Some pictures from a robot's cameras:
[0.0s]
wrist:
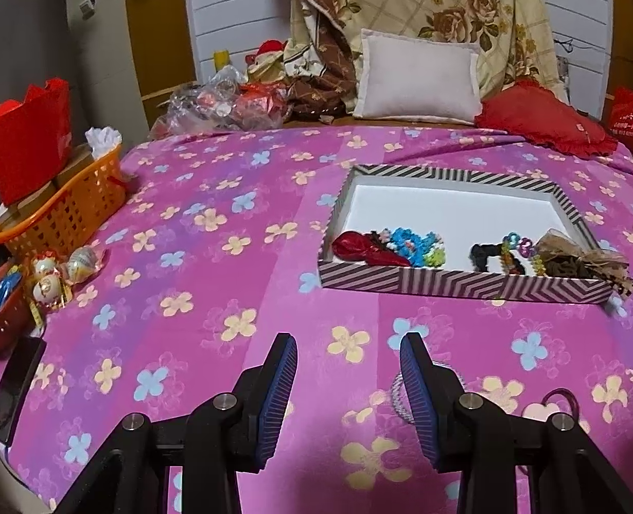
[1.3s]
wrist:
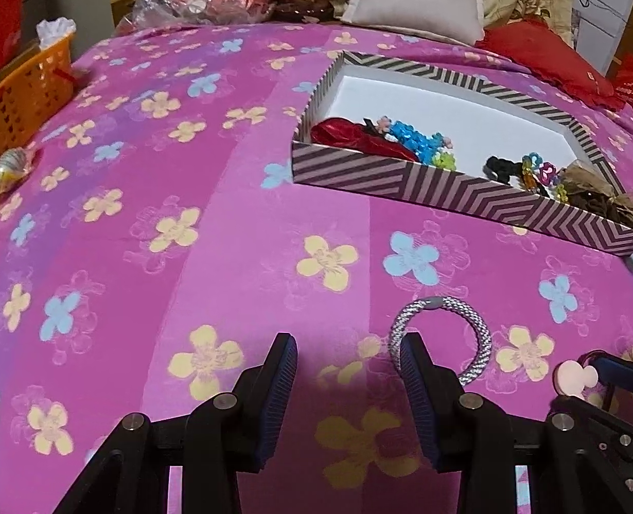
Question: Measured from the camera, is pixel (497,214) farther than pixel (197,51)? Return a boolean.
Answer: False

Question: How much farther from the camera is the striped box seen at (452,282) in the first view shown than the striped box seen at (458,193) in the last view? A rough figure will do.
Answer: 7 cm.

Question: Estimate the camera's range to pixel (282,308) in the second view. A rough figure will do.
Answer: 17 cm.

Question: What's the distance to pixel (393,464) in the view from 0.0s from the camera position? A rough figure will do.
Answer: 18 cm.

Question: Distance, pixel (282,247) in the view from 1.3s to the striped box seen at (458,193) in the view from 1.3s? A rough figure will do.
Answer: 12 cm.

